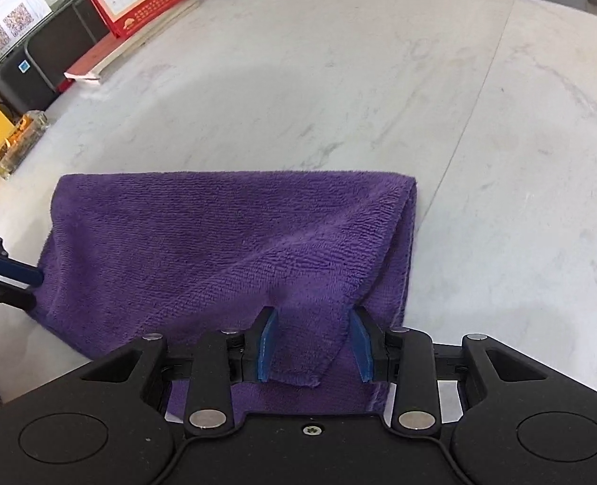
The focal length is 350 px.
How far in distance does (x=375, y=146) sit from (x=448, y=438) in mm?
204

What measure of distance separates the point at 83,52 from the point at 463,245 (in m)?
0.789

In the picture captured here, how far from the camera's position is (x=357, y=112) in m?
0.250

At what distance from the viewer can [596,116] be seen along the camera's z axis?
0.180 meters

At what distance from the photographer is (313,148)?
9.62 inches

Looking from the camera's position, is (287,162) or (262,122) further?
(262,122)

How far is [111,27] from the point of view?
0.505m

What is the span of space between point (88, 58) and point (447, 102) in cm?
65.2

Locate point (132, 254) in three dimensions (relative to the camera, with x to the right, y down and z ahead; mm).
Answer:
(-115, 9, 226)

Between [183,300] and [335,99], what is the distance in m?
0.192

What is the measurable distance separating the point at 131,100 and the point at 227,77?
15.7cm

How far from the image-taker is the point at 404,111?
236 millimetres

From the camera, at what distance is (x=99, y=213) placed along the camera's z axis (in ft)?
0.817

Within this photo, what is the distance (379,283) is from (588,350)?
11.3cm

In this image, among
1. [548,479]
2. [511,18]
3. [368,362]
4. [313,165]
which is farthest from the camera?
[511,18]

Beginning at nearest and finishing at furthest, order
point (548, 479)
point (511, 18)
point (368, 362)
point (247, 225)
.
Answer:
point (548, 479), point (368, 362), point (247, 225), point (511, 18)

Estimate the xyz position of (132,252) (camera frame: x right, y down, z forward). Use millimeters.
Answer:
(-115, 7, 227)

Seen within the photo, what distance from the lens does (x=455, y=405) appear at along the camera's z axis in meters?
0.125

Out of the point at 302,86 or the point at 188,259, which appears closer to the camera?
the point at 188,259

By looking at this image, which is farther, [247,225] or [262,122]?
[262,122]

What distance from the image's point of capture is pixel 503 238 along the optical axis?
6.54 inches

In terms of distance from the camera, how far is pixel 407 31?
295 mm

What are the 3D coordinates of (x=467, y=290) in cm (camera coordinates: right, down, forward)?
(8.3, 2.4, 16.0)
